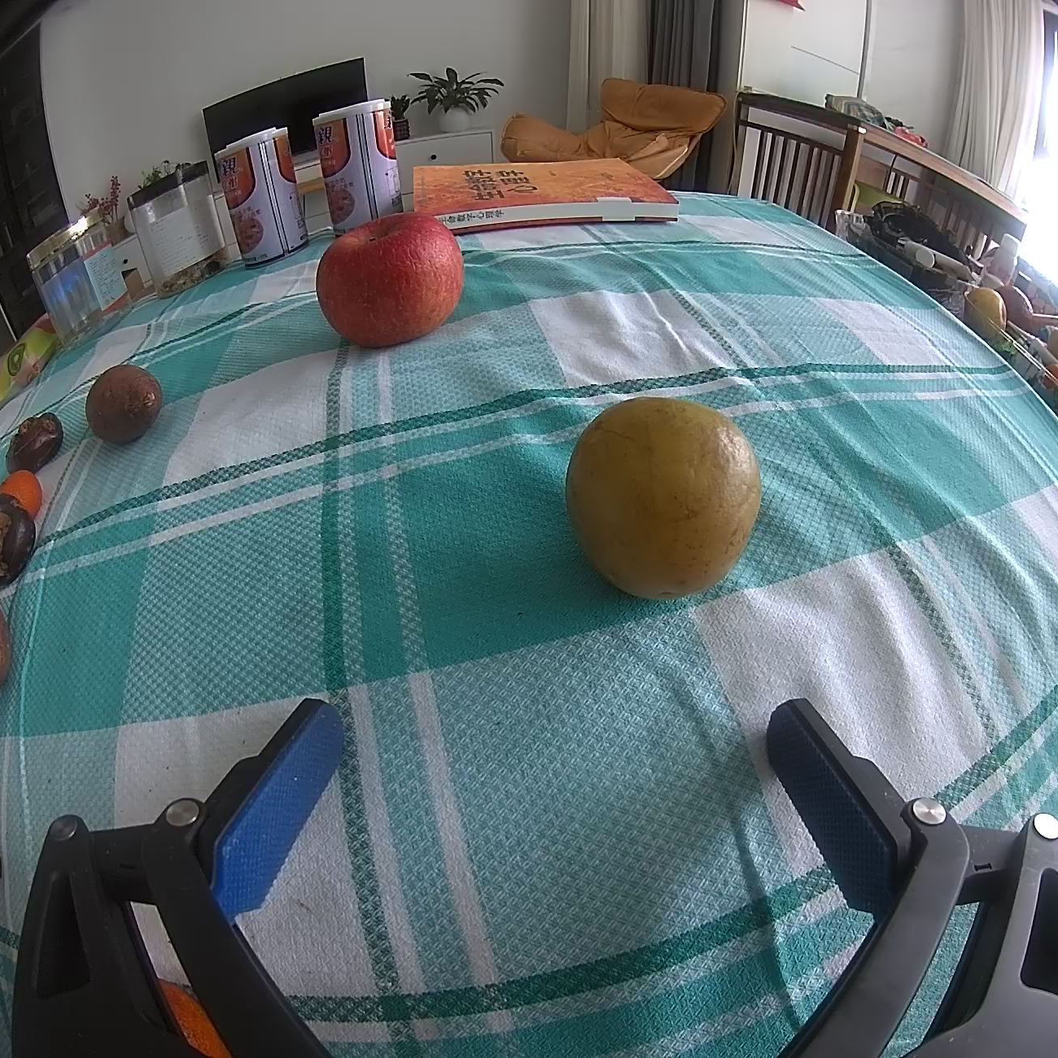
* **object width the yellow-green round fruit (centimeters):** 4.5
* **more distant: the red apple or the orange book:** orange book
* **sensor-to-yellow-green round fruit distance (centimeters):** 10.2
